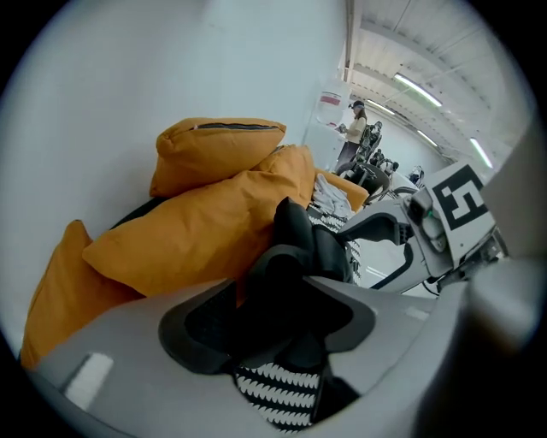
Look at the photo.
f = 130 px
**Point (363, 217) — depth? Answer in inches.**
Approx. 6.8 in.

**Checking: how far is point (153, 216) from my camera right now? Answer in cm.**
Approx. 11.5 cm.

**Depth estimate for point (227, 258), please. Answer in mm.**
Approx. 176 mm.

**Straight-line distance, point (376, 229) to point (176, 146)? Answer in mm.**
Approx. 293 mm.

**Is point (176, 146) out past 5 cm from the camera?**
Yep.

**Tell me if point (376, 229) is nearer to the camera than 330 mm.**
Yep.

